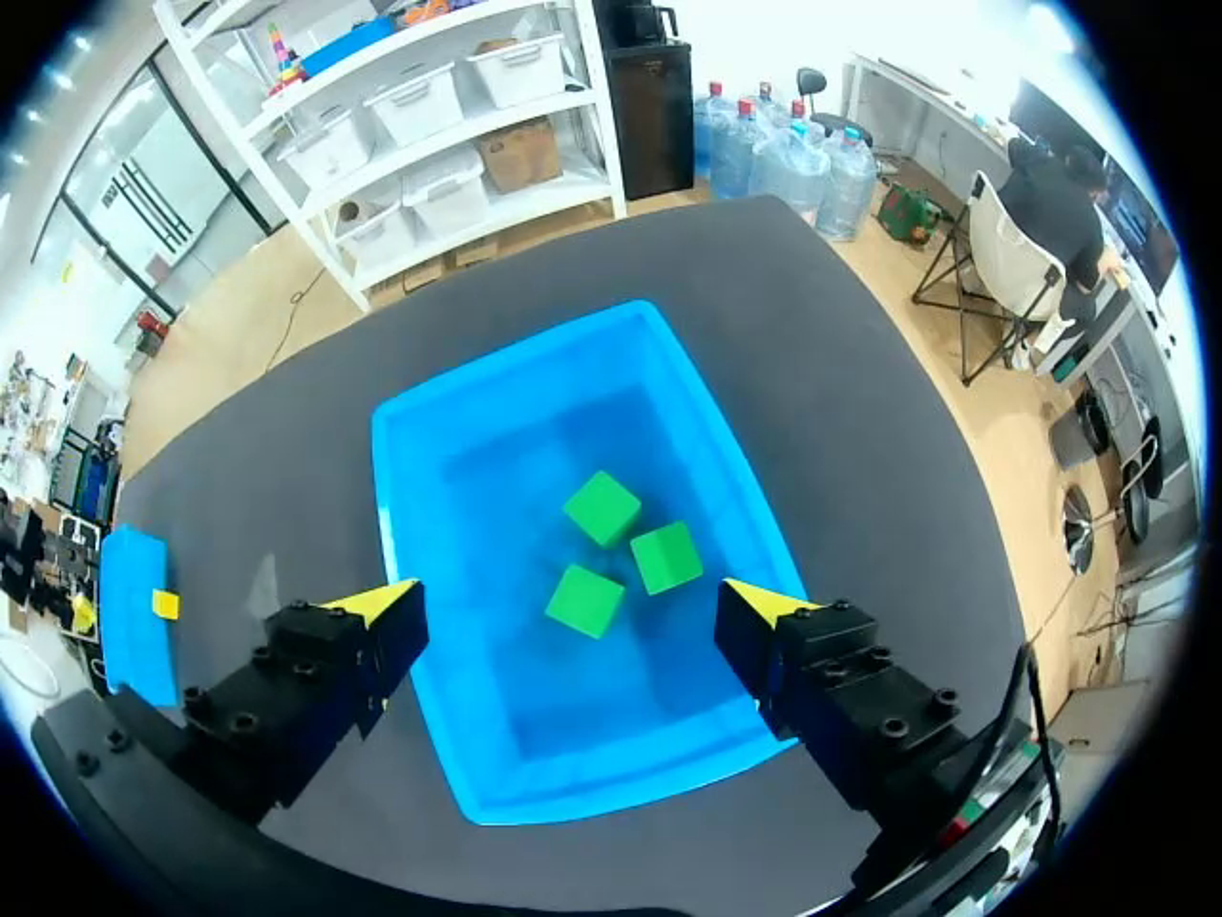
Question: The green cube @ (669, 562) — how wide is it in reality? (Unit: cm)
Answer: 2.9 centimeters

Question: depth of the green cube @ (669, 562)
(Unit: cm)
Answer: 18.7 centimeters

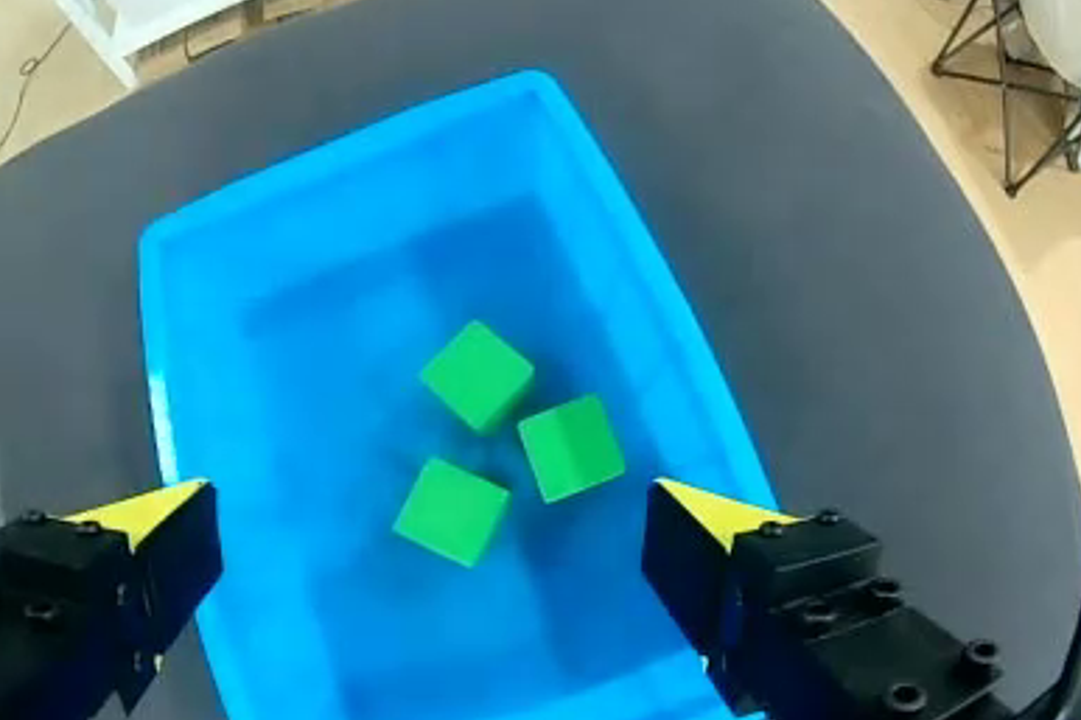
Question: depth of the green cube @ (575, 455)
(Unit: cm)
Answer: 18.7 centimeters

